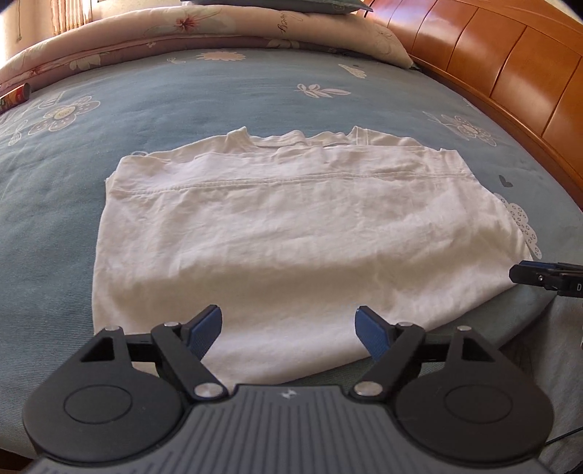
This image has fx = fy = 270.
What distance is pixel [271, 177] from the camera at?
About 26.3 centimeters.

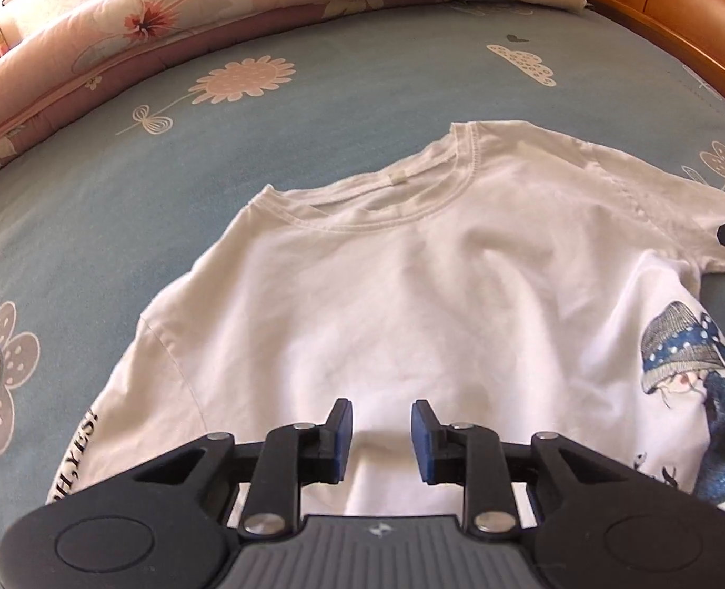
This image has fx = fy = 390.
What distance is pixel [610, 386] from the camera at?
About 21.8 centimeters.

